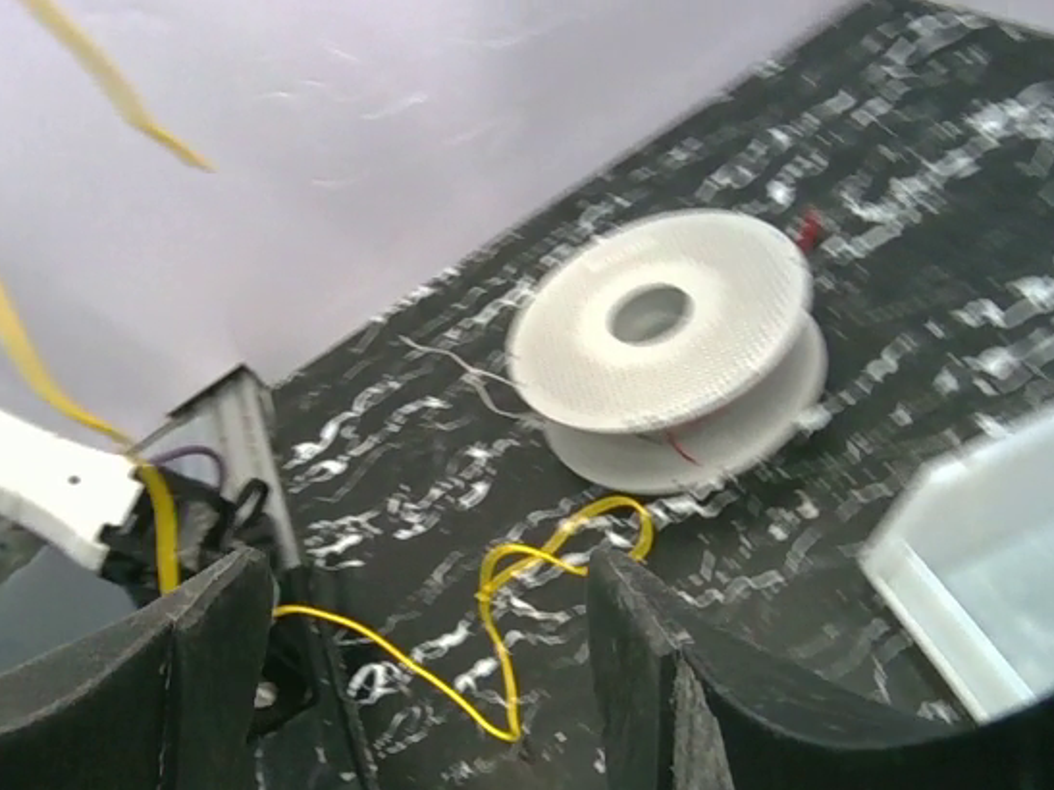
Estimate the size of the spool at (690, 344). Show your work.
Actual span: about 17.8 cm
Edge pixels: (544, 418), (809, 285)
Apparent span = sqrt((809 - 544)^2 + (418 - 285)^2) = 297 px
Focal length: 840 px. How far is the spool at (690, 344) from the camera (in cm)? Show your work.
Depth = focal length * actual span / apparent span = 840 * 17.8 / 297 = 50.3 cm
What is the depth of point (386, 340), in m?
0.785
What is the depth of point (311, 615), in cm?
61.0
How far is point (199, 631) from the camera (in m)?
0.106
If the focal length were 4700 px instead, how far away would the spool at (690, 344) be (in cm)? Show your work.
Depth = focal length * actual span / apparent span = 4700 * 17.8 / 297 = 281.7 cm
